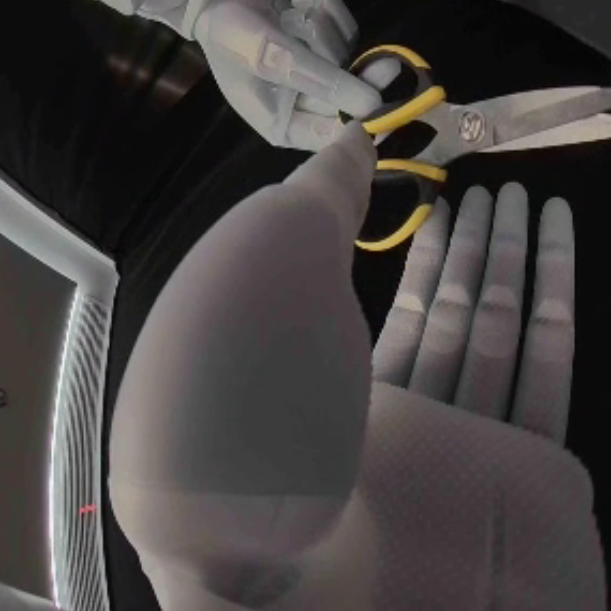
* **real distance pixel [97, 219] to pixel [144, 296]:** 537 mm
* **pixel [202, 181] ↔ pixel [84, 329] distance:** 823 mm
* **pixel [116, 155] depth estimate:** 1141 mm
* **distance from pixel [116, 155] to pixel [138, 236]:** 363 mm
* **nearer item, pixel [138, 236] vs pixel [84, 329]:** pixel [84, 329]
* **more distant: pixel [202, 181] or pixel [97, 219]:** pixel [97, 219]
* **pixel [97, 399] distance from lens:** 1139 mm
